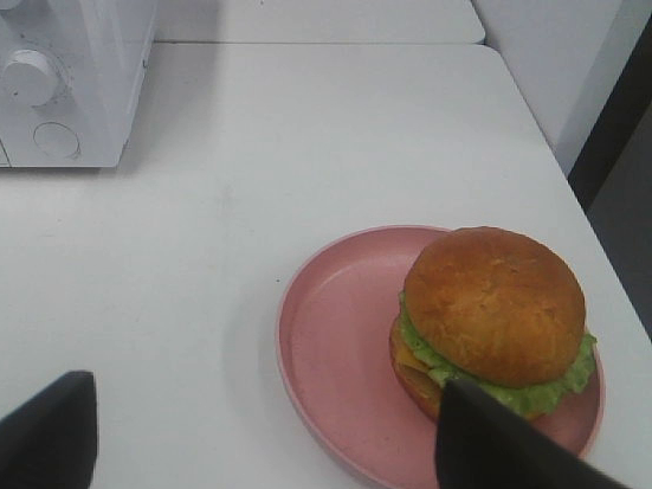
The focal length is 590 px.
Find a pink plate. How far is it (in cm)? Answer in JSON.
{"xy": [340, 308], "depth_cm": 42.8}
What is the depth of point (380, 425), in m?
0.37
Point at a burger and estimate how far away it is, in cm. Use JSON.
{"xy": [492, 310], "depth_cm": 32.3}
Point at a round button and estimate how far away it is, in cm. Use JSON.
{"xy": [56, 139], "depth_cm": 48.2}
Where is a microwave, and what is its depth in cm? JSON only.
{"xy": [11, 83], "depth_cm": 42.6}
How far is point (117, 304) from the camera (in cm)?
43.4
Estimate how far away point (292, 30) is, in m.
0.70
